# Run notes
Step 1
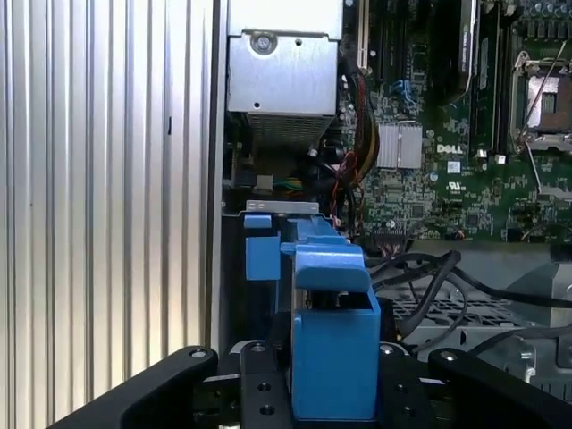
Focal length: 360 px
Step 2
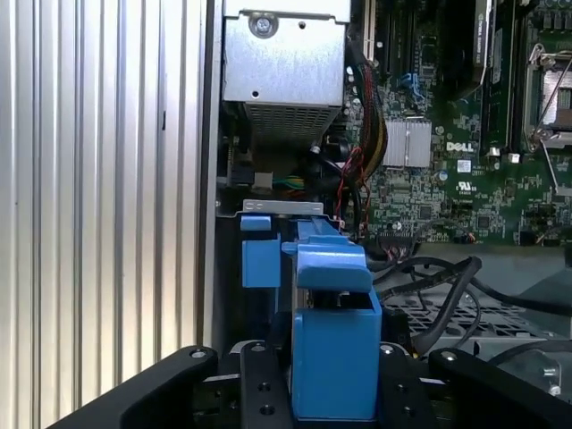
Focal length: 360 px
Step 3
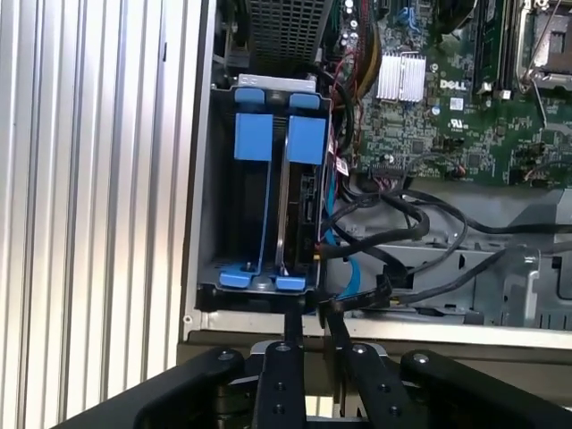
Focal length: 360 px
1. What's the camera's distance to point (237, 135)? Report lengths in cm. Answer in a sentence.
In this image, the depth of point (237, 135) is roughly 20.0 centimetres.
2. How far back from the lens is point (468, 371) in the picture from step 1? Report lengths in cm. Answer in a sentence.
The z-distance from the camera to point (468, 371) in the picture from step 1 is 10.0 centimetres.
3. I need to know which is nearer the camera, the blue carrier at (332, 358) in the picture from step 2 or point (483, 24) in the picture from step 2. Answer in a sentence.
Depth-wise, of the blue carrier at (332, 358) in the picture from step 2 and point (483, 24) in the picture from step 2, the nearer is the blue carrier at (332, 358) in the picture from step 2.
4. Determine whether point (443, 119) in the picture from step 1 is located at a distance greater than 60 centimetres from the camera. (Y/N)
N
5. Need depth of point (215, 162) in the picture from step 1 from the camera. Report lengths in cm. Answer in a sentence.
Along the camera's viewing axis, point (215, 162) in the picture from step 1 is 19.7 centimetres out.
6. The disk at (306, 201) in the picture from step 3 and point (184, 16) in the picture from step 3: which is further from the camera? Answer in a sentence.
Between the disk at (306, 201) in the picture from step 3 and point (184, 16) in the picture from step 3, the more distant from the lens is point (184, 16) in the picture from step 3.
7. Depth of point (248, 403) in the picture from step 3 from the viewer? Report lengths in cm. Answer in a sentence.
The range from the camera to point (248, 403) in the picture from step 3 is 9.3 centimetres.
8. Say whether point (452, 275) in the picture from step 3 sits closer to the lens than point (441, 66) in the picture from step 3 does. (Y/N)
Y
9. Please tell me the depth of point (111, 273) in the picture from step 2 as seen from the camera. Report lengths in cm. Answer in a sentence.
The z-distance from the camera to point (111, 273) in the picture from step 2 is 34.0 centimetres.
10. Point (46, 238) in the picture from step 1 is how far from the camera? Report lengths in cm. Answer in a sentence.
The estimated depth of point (46, 238) in the picture from step 1 from the camera is 35.4 centimetres.
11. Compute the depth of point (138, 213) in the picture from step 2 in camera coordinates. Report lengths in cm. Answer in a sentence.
The estimated depth of point (138, 213) in the picture from step 2 from the camera is 34.3 centimetres.
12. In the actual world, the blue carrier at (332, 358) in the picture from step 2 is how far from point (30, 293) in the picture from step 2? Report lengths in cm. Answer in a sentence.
The vector from the blue carrier at (332, 358) in the picture from step 2 to point (30, 293) in the picture from step 2 has a length of 35.1 centimetres.
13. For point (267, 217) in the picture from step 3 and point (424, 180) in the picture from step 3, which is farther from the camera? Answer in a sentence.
Checking point (267, 217) in the picture from step 3 against point (424, 180) in the picture from step 3, the farther from the camera turns out to be point (424, 180) in the picture from step 3.
